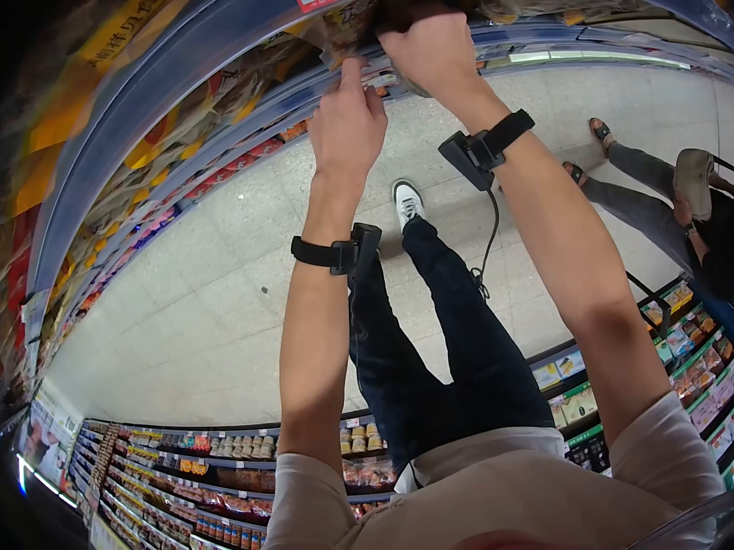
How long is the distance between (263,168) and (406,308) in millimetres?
926

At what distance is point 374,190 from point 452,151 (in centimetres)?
80.4

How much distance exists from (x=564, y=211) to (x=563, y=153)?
3.584 feet

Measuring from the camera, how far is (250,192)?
106.6 cm

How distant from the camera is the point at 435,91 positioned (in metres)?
0.220

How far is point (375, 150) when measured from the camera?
0.943 ft

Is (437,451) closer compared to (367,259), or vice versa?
(367,259)

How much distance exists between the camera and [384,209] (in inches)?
44.99

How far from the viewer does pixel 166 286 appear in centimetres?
128.6

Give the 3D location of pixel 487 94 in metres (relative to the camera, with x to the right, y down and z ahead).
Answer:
(0.106, -0.166, 0.201)

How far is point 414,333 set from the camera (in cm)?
147.8

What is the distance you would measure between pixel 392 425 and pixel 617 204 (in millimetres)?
1098

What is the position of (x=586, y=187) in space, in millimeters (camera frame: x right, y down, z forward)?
(918, -377, 884)

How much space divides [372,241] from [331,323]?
110 mm

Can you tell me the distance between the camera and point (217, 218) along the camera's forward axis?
110.3cm

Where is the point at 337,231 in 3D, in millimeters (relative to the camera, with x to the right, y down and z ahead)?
(-31, -44, 284)

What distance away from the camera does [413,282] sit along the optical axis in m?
1.310

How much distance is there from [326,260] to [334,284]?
0.083 feet

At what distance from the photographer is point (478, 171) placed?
27.3 cm
